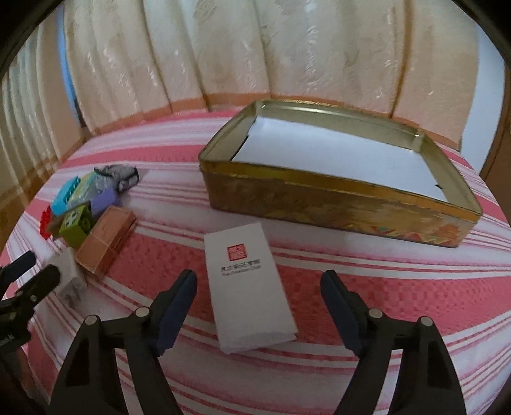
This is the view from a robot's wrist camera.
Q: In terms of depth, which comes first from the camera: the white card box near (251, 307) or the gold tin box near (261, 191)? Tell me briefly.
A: The nearer one is the white card box.
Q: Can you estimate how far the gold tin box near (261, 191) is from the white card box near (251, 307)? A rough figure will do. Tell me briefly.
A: 3 in
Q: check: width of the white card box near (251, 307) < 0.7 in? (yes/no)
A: no
